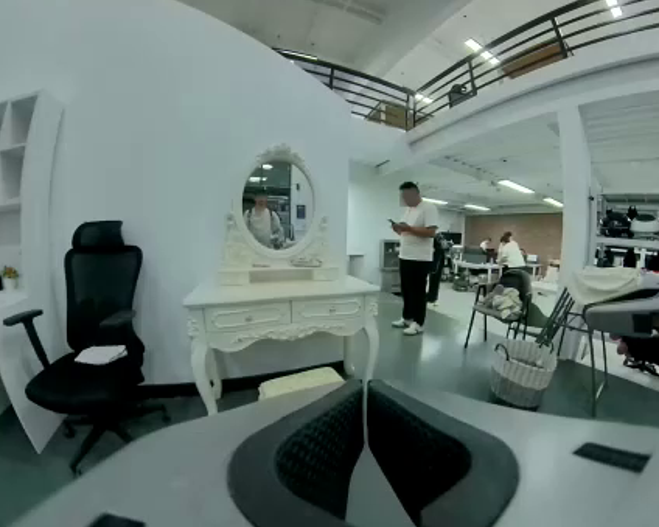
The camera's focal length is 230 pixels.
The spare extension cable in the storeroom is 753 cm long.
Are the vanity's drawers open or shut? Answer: Shut
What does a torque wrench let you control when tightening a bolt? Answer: The tightening torque
Identify the one closer to the camera: the stool located at (x=299, y=381) or the table located at (x=280, y=308). Use a full sentence. Answer: Of the stool located at (x=299, y=381) and the table located at (x=280, y=308), the camera is closer to the stool.
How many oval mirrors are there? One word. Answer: One
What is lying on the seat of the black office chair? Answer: A folded white cloth
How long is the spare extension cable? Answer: 753 cm
